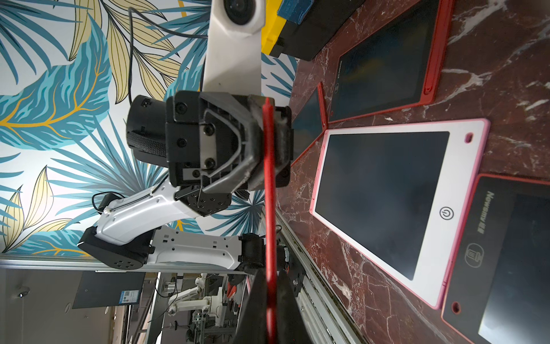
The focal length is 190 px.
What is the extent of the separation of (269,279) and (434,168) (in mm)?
241

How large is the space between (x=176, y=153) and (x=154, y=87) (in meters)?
0.645

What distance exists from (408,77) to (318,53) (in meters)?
0.343

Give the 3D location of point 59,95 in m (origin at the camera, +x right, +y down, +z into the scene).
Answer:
(-0.635, -0.207, 0.581)

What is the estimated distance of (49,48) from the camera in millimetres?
556

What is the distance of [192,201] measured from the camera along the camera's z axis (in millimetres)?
267

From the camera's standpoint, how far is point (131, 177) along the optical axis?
0.678 m

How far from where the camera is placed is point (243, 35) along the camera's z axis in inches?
5.43

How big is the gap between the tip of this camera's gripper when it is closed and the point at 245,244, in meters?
0.414

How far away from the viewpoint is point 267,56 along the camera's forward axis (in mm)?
729

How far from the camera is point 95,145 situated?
63.0cm

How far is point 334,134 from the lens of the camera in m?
0.418

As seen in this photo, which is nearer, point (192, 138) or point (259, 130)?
point (259, 130)

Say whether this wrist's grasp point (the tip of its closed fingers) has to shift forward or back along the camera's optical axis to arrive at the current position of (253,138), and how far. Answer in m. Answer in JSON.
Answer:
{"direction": "back", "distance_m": 0.018}

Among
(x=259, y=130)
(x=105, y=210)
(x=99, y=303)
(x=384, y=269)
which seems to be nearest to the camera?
(x=259, y=130)

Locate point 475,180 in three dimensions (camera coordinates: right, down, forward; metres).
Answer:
(0.200, 0.010, 0.188)

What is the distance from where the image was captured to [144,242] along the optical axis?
36.9 cm

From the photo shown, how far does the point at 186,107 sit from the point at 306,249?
422mm

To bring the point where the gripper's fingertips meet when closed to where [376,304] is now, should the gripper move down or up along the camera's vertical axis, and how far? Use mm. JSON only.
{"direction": "down", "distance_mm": 127}

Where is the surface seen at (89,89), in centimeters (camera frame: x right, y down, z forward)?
(-56.2, -22.9, 59.8)

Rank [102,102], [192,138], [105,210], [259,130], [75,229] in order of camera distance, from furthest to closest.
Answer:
[75,229] > [102,102] > [105,210] > [192,138] > [259,130]

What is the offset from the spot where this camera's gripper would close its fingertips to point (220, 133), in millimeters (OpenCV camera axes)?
(-34, -73, 35)

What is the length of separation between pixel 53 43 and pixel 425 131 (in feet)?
3.035

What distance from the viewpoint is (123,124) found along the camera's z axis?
0.640 meters

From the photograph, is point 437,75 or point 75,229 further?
point 75,229

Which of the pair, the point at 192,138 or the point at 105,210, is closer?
the point at 192,138

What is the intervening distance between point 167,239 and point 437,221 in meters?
0.443
